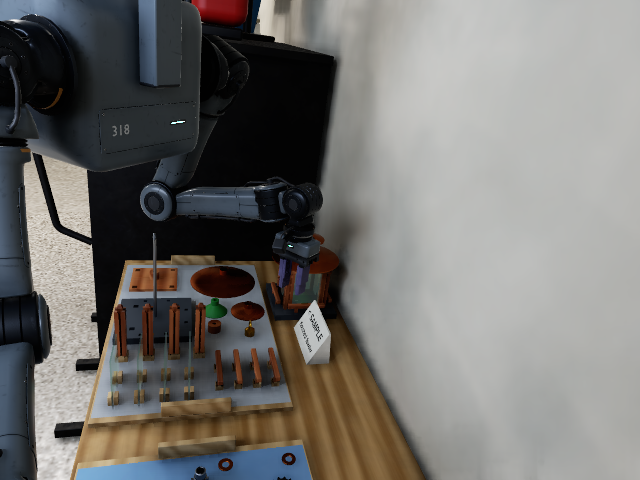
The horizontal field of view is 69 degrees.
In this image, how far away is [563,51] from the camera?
60.4 cm

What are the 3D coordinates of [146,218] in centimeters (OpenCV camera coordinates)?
(-58.1, -7.2, 156.3)

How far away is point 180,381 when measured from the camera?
3.431 ft

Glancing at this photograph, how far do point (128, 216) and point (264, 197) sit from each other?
0.740 metres

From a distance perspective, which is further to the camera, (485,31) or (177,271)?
(177,271)

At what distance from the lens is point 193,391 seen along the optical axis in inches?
39.09

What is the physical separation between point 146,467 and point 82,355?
5.557ft

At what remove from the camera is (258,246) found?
1.710 m

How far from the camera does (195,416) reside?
3.167ft

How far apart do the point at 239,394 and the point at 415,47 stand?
84.4cm

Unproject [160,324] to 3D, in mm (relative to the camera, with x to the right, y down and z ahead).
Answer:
(-409, 217, 1198)

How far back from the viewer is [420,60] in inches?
38.32

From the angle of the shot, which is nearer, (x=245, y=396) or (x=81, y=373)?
(x=245, y=396)

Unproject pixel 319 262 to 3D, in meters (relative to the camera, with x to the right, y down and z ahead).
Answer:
(-0.001, 0.064, 1.332)

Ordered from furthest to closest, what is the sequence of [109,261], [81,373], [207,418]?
[81,373] > [109,261] > [207,418]

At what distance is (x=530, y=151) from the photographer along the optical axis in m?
0.659

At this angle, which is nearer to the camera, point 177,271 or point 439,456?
point 439,456

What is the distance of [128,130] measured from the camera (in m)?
0.763

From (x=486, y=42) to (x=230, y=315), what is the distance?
36.46 inches

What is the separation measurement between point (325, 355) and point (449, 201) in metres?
0.534

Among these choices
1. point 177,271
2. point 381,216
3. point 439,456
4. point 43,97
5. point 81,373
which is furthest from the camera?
point 81,373

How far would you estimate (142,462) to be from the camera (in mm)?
845

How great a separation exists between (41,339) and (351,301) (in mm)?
870
